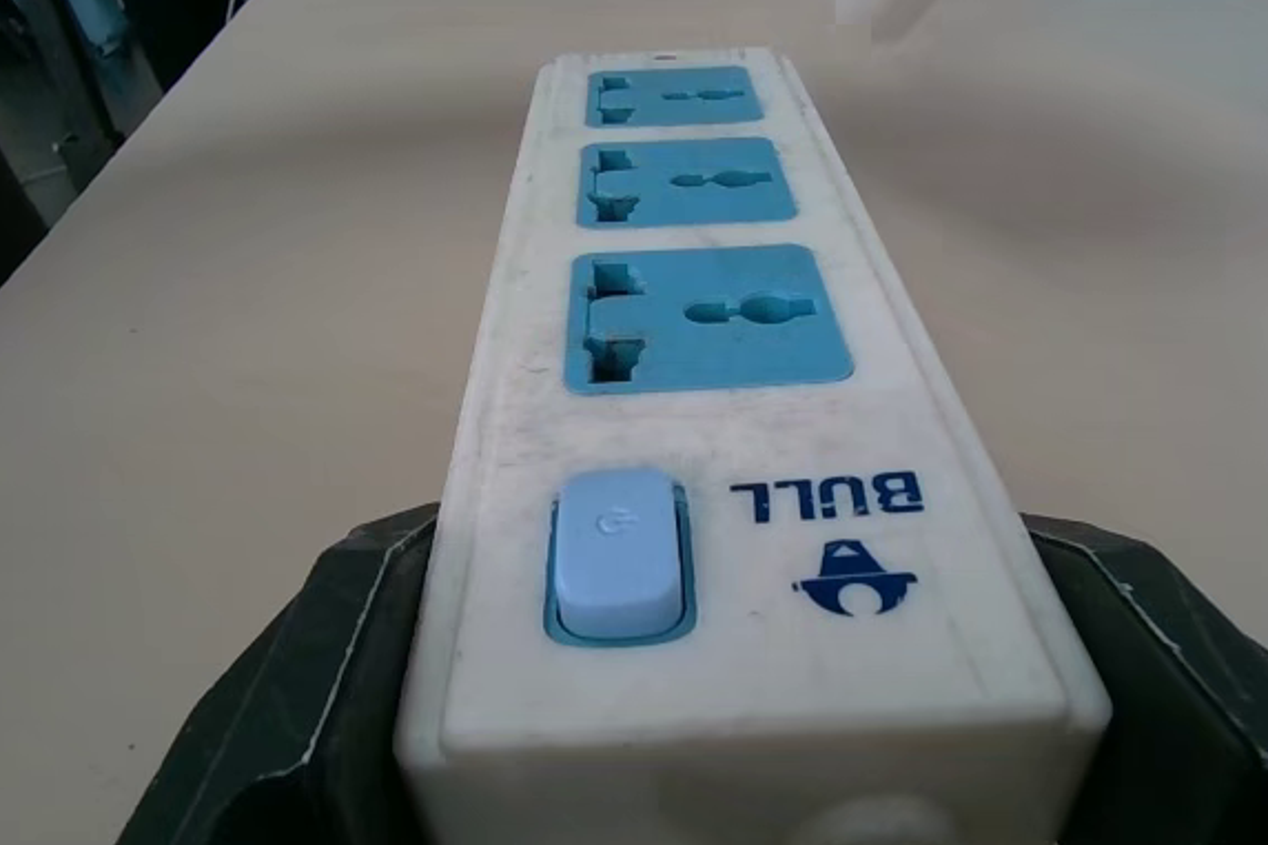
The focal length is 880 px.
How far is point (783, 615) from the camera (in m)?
0.071
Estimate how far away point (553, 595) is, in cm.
7.2
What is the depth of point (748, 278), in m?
0.113
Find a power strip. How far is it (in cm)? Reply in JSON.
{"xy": [750, 648], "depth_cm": 6.9}
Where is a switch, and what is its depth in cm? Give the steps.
Position in the image: (617, 582)
Edges: (555, 559), (679, 550)
Apparent span = sqrt((679 - 555)**2 + (559 - 550)**2) = 124 px
Physical span ~ 1.0 cm
Depth = focal length * physical span / apparent span = 880 * 1.0 / 124 = 7.1 cm
